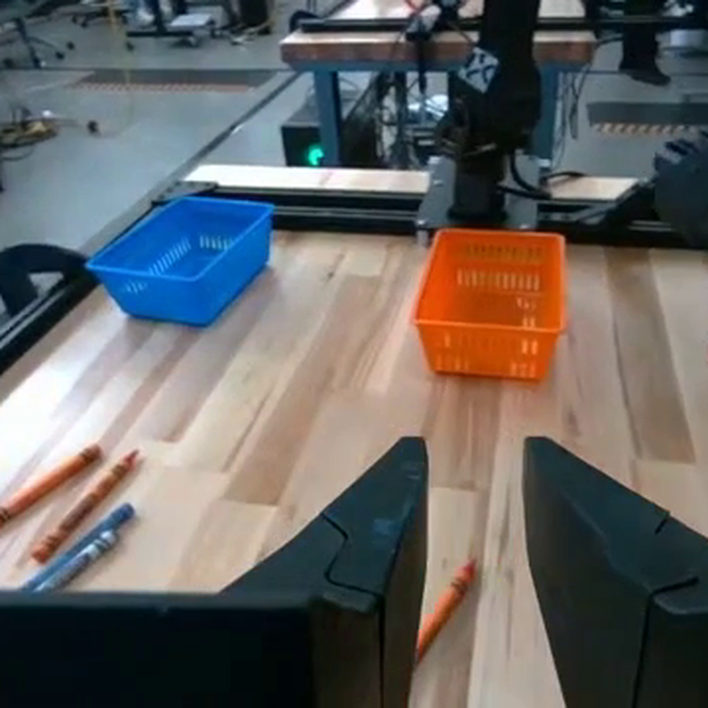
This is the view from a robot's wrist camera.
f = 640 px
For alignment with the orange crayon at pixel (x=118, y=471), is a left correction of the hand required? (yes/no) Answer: Yes.
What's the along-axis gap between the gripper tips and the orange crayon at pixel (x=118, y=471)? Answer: About 0.276 metres.
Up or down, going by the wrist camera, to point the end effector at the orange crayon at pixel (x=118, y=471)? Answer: Down.
